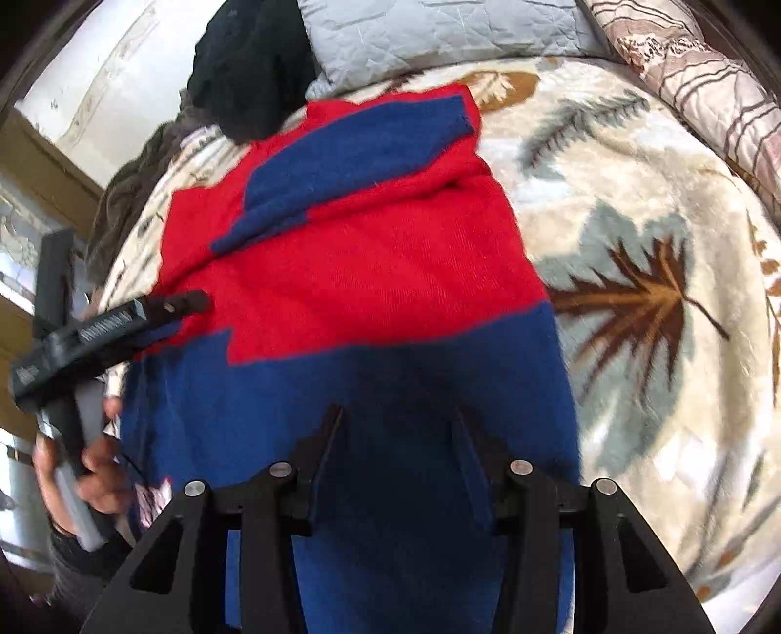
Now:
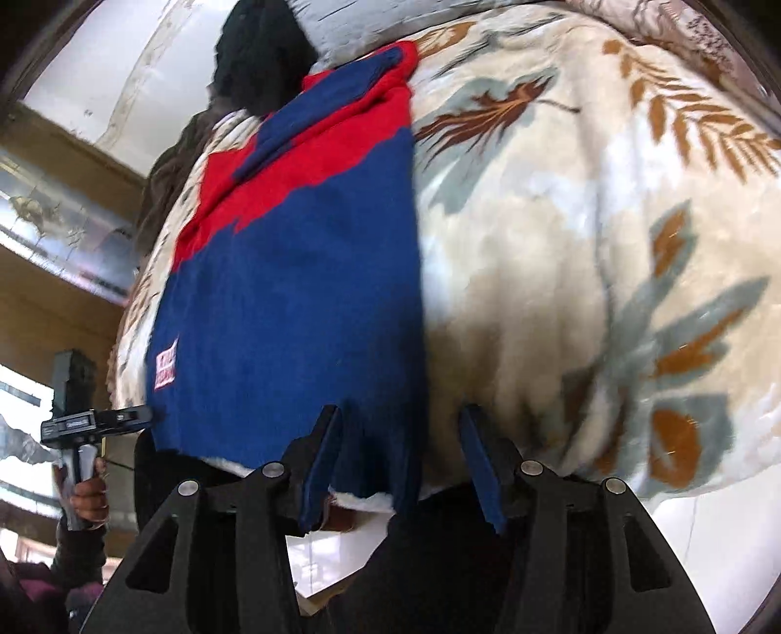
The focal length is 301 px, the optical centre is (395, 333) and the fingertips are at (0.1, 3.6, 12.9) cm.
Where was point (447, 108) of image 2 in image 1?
[586, 267]
